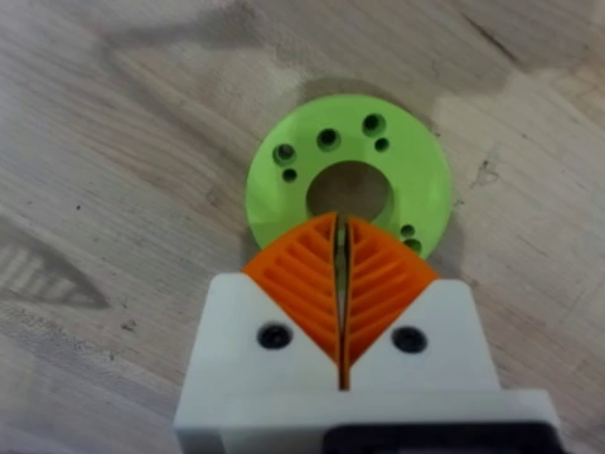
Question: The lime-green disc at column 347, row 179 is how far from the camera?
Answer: 21.1 centimeters.

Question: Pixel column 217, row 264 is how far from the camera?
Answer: 22.6 centimeters.

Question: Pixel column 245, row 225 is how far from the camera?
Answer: 22.0 centimeters.

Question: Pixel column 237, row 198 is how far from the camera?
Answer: 21.5 centimeters.

